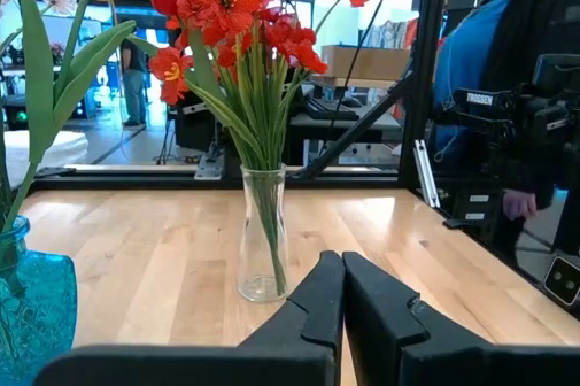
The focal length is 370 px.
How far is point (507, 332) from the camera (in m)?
0.373
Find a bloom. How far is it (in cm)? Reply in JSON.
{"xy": [169, 63], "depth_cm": 24.5}
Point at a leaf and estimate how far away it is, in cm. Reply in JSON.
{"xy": [79, 82], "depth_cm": 24.9}
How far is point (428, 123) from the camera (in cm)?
82.4
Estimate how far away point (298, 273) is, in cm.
45.4
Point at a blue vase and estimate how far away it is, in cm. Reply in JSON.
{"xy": [8, 296], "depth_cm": 24.8}
